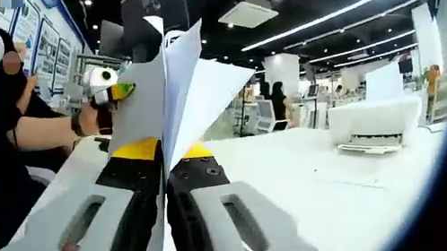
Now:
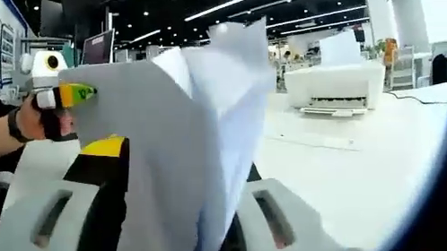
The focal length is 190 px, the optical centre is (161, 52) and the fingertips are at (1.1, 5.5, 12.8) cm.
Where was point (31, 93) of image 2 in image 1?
[88, 98]
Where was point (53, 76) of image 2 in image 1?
[105, 85]
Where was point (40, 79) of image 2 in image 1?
[95, 87]
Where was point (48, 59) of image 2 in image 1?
[102, 74]
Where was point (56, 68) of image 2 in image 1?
[109, 80]
